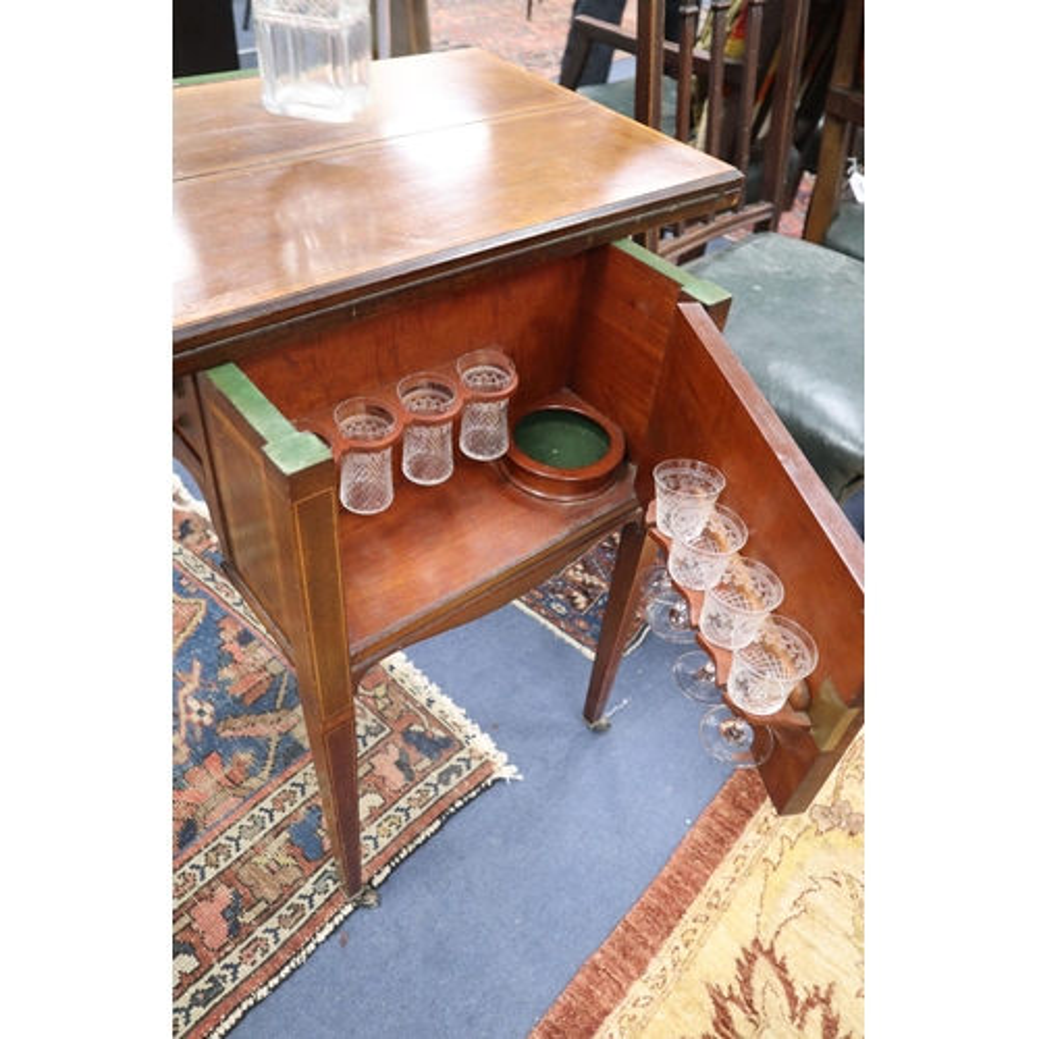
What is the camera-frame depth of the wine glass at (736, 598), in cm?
74.5
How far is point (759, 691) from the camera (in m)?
0.719
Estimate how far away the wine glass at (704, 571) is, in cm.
78.3
